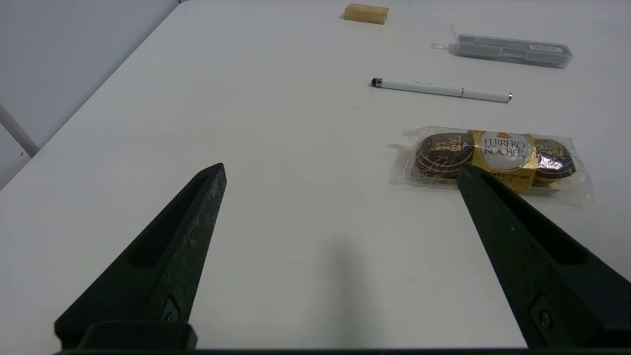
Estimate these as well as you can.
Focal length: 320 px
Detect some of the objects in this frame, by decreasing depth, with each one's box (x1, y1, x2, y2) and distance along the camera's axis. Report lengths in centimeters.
1. clear plastic case: [455, 35, 573, 68], 36.1 cm
2. white stylus pen: [371, 78, 513, 103], 32.2 cm
3. Ferrero Rocher chocolate pack: [404, 127, 589, 192], 21.4 cm

